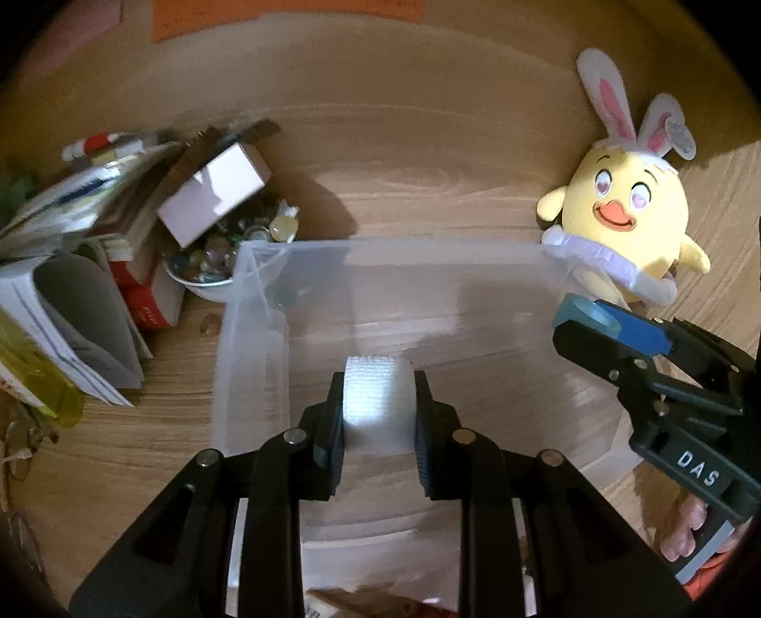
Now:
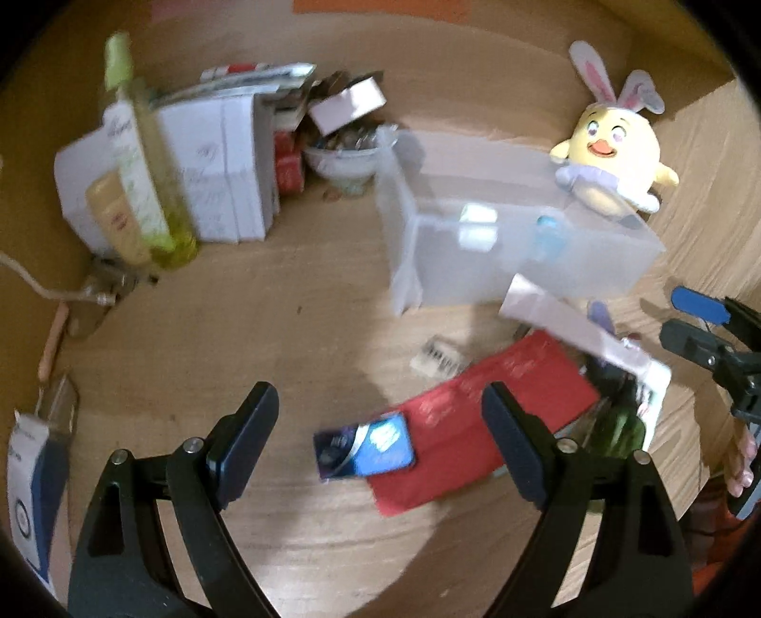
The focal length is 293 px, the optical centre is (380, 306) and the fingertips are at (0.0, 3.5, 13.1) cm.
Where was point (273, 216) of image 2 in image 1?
[142, 366]
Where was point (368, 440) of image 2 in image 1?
out of view
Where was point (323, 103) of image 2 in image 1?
[176, 198]
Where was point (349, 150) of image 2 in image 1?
[212, 274]
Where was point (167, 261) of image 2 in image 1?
[58, 421]
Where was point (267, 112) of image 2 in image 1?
[89, 247]
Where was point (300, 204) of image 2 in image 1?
[177, 339]
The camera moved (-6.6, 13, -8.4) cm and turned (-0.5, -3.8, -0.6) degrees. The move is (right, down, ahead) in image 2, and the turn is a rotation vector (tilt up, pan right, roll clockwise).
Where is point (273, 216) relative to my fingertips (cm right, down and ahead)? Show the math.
Match in image 1: (142, 366)
Lens distortion: too large to triangulate
Estimated depth ≈ 27.0 cm
Right of the camera ≈ -10.7 cm
Down from the camera ≈ -9.1 cm
From the fingertips = (right, down, depth) - fingertips = (-10.7, -9.1, 27.0) - (0.0, 3.5, 13.1) = (-10.7, -12.6, 13.9) cm
Would closing now pinch that exact spot? no
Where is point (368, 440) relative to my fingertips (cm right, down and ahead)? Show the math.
Match in image 1: out of view, so can't triangulate
Estimated depth ≈ 13.1 cm
Right of the camera ≈ -0.6 cm
Down from the camera ≈ 6.5 cm
From the fingertips = (right, down, depth) - fingertips = (-0.6, 6.5, 13.1) - (0.0, 3.5, 13.1) = (-0.6, 3.0, 0.0) cm
Would closing now pinch that exact spot? no
